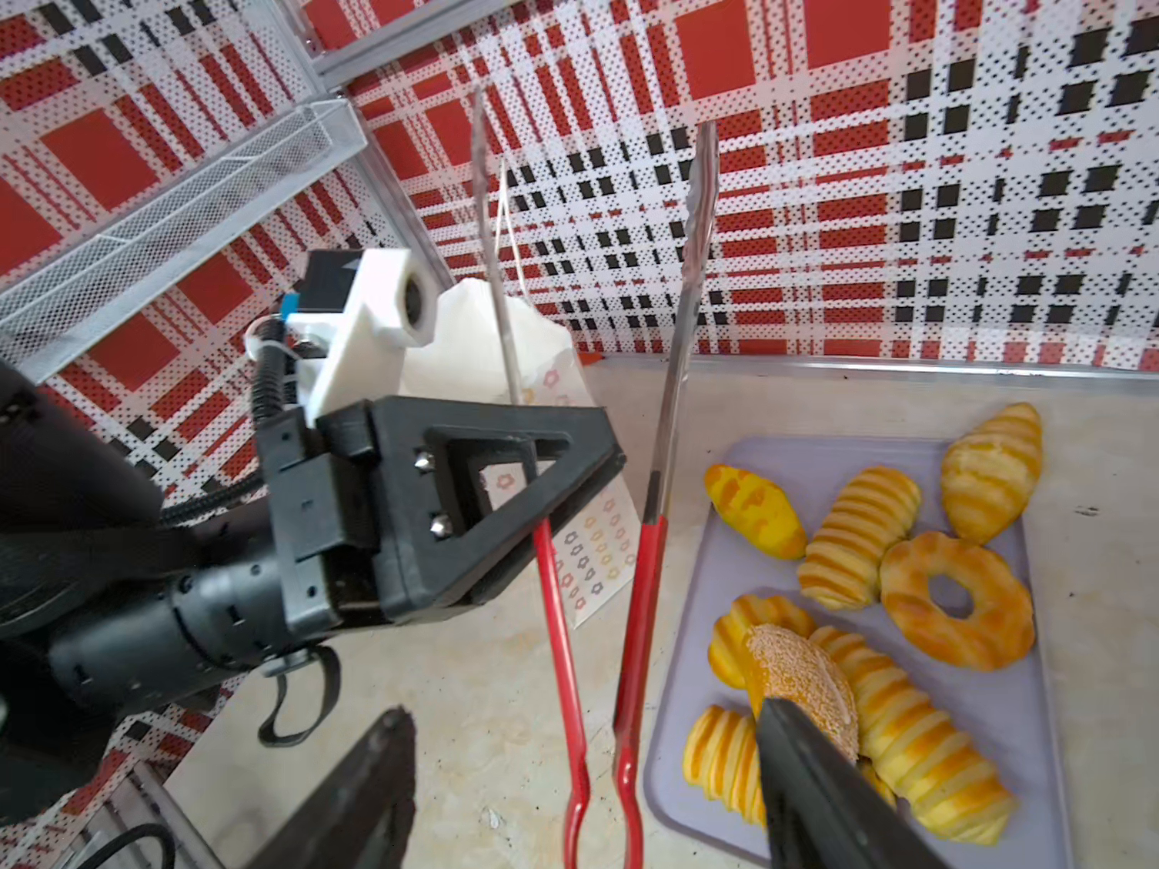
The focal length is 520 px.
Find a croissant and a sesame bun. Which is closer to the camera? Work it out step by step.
Croissant: at (990, 472), depth ≈ 43.2 cm
Sesame bun: at (806, 680), depth ≈ 34.1 cm
Comparison: 34.1 < 43.2
Closer to the camera: sesame bun
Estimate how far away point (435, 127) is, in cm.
70.0
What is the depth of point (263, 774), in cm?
56.1
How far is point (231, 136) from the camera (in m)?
0.639
